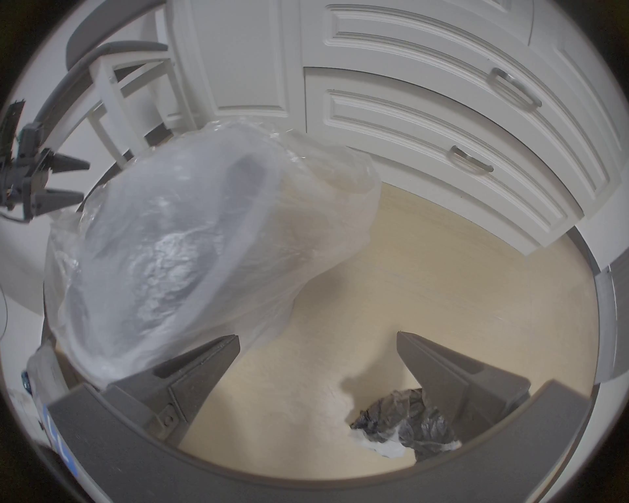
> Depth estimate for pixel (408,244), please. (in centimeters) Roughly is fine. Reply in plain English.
Looking through the camera, pixel (408,244) is about 35 centimeters away.
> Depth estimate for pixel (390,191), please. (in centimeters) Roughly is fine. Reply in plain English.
Looking through the camera, pixel (390,191) is about 42 centimeters away.
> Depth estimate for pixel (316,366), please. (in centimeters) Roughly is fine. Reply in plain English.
Looking through the camera, pixel (316,366) is about 25 centimeters away.
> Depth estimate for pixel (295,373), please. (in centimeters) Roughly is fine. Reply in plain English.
Looking through the camera, pixel (295,373) is about 24 centimeters away.
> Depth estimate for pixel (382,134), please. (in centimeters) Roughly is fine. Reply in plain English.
Looking through the camera, pixel (382,134) is about 32 centimeters away.
